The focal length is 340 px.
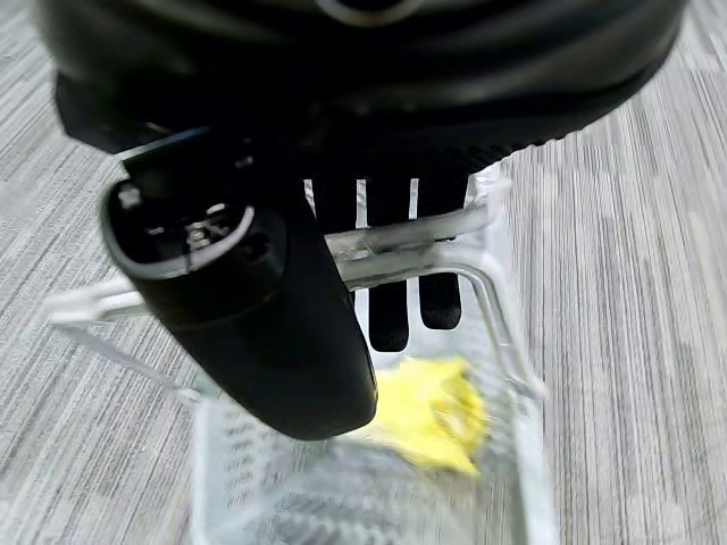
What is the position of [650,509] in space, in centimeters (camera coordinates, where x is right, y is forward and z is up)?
(43.4, 50.8, -34.0)

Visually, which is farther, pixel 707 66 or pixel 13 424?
pixel 707 66

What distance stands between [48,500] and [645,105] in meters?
1.619

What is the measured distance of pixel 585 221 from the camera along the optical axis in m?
0.774

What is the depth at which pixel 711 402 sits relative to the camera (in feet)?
1.884

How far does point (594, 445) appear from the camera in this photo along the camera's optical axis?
0.556 m

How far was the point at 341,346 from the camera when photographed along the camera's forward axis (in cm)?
7.8

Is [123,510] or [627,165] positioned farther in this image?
[627,165]

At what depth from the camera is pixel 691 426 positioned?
560 millimetres

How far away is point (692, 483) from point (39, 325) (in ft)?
4.102

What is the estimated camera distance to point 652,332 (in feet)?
2.107

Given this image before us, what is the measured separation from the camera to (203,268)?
0.177 feet

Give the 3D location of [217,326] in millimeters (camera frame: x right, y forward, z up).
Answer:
(-25, 60, -7)

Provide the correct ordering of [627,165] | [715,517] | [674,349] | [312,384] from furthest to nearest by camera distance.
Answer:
[627,165], [674,349], [715,517], [312,384]

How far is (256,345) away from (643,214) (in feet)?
3.215

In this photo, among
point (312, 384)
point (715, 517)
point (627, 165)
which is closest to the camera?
point (312, 384)

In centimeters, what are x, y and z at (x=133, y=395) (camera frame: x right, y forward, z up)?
(-43.0, 64.5, -21.0)

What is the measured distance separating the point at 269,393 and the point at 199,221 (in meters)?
0.038

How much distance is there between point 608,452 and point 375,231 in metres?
0.663

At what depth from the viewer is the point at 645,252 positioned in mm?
725

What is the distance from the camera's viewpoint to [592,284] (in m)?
0.698

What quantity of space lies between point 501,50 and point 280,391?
0.234ft
